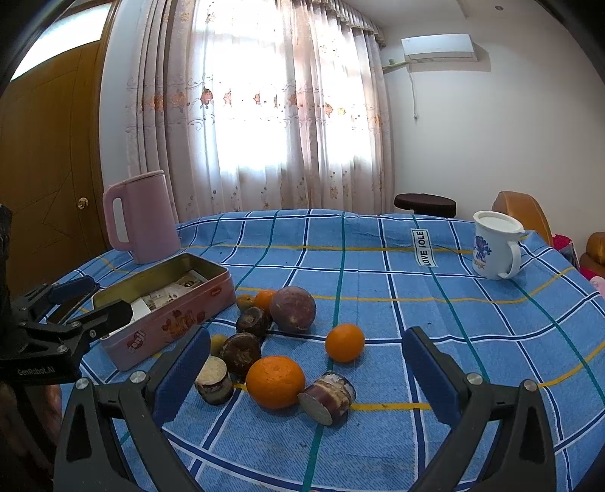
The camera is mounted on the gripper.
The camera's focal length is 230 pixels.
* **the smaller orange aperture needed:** 3.7 centimetres.
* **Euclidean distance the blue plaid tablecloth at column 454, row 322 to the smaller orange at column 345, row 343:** 14.2 centimetres.
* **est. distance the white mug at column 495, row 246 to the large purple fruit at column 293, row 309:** 32.5 centimetres.
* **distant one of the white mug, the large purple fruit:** The white mug.
